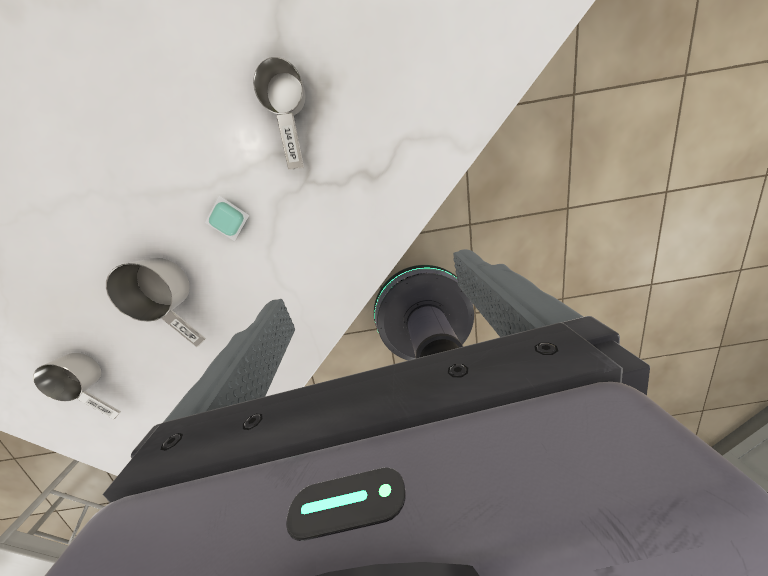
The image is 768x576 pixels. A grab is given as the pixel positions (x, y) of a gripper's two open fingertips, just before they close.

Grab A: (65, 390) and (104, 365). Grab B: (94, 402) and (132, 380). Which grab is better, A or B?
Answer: A

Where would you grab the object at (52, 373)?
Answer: [[54, 352], [92, 392]]

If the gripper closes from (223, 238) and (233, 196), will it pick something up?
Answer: Yes

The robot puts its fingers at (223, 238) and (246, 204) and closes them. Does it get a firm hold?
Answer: Yes

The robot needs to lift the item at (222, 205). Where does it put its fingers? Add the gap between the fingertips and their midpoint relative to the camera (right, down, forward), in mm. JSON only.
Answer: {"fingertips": [[209, 207], [250, 230]], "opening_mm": 60, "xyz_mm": [-214, -96, 401]}

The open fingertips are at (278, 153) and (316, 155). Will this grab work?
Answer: Yes

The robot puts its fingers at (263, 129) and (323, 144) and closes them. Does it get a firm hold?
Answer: Yes

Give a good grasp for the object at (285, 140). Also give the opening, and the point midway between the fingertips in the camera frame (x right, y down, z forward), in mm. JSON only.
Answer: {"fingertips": [[274, 132], [311, 136]], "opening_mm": 46, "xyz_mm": [-116, -196, 367]}

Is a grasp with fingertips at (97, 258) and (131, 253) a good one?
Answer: No

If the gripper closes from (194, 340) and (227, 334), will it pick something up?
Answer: No

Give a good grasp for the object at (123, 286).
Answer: [[166, 294], [166, 326]]

